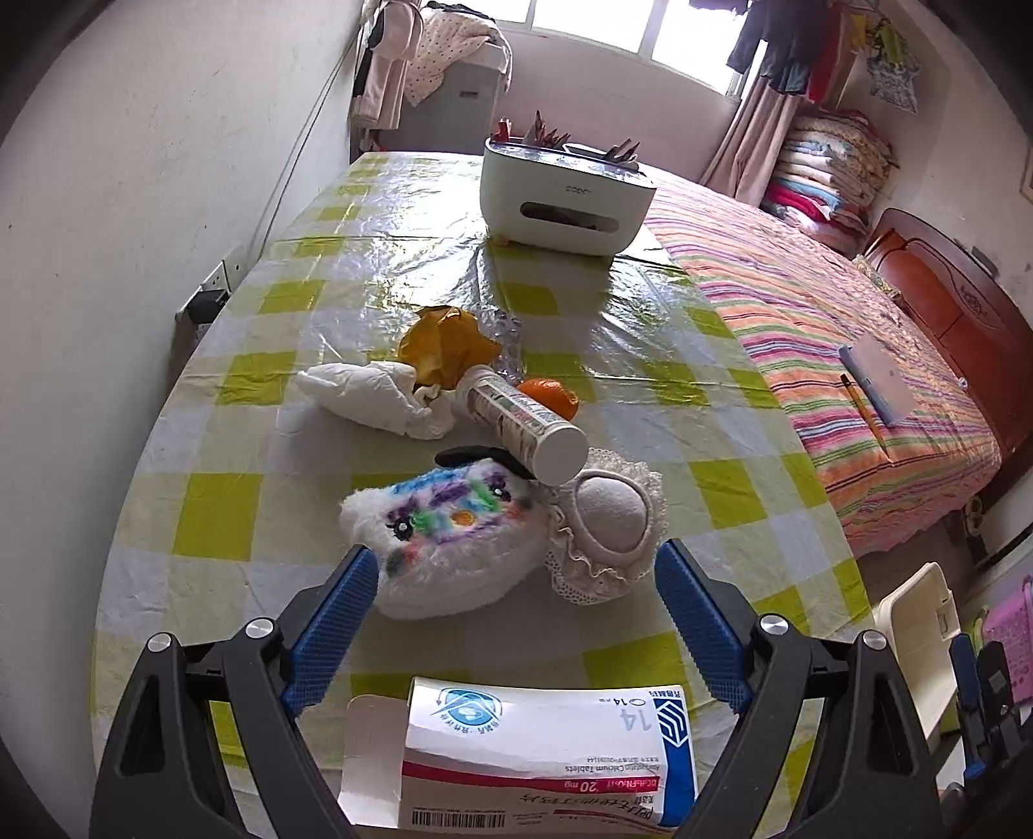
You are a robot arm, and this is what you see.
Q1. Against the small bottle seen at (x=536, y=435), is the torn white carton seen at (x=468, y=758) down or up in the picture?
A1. down

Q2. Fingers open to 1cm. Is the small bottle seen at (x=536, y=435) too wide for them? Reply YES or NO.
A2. YES

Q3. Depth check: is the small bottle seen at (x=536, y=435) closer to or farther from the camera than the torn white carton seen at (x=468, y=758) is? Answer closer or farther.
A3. farther

